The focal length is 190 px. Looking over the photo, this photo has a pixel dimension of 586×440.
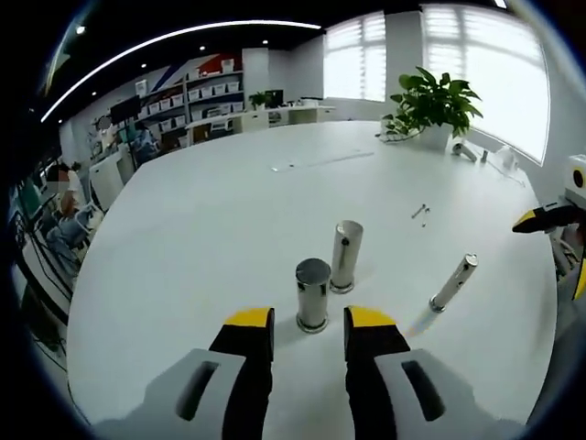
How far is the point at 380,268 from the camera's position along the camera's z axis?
0.18 metres

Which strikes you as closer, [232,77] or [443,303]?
[443,303]

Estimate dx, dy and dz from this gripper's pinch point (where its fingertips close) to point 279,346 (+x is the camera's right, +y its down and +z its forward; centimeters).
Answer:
(-2.3, 3.3, 0.7)

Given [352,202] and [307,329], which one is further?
[352,202]

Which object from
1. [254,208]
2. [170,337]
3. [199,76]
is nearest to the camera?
[170,337]

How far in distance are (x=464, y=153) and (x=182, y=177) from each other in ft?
3.45

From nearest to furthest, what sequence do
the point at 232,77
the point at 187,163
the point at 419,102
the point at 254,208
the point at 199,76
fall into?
1. the point at 254,208
2. the point at 187,163
3. the point at 419,102
4. the point at 199,76
5. the point at 232,77

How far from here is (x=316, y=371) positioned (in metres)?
0.11

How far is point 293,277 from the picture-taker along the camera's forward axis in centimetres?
17.7

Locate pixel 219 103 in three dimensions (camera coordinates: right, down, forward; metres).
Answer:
(-2.150, -2.998, 3.779)

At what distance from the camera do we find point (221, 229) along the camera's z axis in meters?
0.24

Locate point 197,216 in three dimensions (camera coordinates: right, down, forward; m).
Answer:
(-0.164, -0.011, 0.261)

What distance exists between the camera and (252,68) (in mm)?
3693

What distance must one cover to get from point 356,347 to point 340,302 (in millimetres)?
85

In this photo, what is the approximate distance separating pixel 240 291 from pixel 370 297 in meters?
0.12

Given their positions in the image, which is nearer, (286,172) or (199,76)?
(286,172)

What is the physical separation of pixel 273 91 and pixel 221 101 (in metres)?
1.81

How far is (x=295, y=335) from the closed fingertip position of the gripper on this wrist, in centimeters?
3.3

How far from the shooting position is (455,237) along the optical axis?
0.21 m

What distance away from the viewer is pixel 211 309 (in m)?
0.14

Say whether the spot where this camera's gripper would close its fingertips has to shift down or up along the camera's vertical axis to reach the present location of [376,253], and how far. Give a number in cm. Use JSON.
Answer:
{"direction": "up", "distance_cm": 2.7}

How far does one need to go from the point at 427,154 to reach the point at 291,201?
22.14 inches

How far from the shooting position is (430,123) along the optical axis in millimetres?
561

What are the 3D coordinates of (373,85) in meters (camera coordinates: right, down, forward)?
(1.116, -2.295, 2.480)

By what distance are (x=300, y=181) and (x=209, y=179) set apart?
0.20 metres

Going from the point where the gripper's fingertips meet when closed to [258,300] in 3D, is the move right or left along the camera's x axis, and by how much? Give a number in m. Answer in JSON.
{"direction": "left", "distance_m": 0.045}

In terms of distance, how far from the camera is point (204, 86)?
132.70 inches
